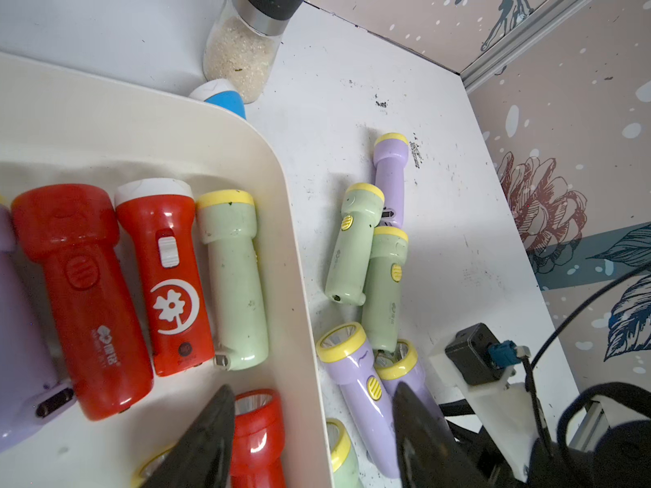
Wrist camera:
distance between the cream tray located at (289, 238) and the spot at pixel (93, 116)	137mm.
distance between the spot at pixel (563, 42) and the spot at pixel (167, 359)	838mm.
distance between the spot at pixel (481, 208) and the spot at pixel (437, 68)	309mm.
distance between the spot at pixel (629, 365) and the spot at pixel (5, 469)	848mm.
